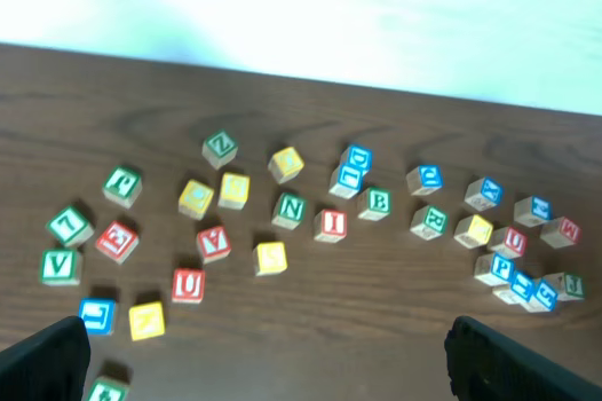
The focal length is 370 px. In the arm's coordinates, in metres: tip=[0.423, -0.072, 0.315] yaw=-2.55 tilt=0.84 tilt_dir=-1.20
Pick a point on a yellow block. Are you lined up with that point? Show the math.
Yellow block: at (145, 314)
Going straight down, the gripper lands at: (190, 344)
Gap right in the picture ≈ -0.046 m
Gap up in the picture ≈ 0.026 m
Picture right, in the arm's axes = (cos(yaw), sin(yaw)) = (cos(-2.55), sin(-2.55)) = (-0.830, -0.558)
Picture up, in the arm's axes = (-sin(yaw), cos(yaw)) = (0.558, -0.830)
Move = gap right × picture right + gap up × picture up = -0.046 × (-0.830, -0.558) + 0.026 × (0.558, -0.830) = (0.053, 0.004) m
New position = tip + move = (0.423, -0.072) + (0.053, 0.004) = (0.476, -0.068) m
Distance to move = √(0.053² + 0.004²) = 0.053 m
Lined up (within 0.02 m)? 0.053 ≥ 0.02, so no
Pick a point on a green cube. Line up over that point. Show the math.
Green cube: at (62, 259)
Going straight down, the gripper lands at: (190, 344)
Gap right in the picture ≈ -0.130 m
Gap up in the picture ≈ 0.075 m
Picture right, in the arm's axes = (cos(yaw), sin(yaw)) = (cos(-2.55), sin(-2.55)) = (-0.830, -0.558)
Picture up, in the arm's axes = (-sin(yaw), cos(yaw)) = (0.558, -0.830)
Move = gap right × picture right + gap up × picture up = -0.130 × (-0.830, -0.558) + 0.075 × (0.558, -0.830) = (0.150, 0.010) m
New position = tip + move = (0.423, -0.072) + (0.150, 0.010) = (0.573, -0.062) m
Distance to move = √(0.150² + 0.010²) = 0.150 m
Lined up to begin with (within 0.02 m)? 0.150 ≥ 0.02, so no
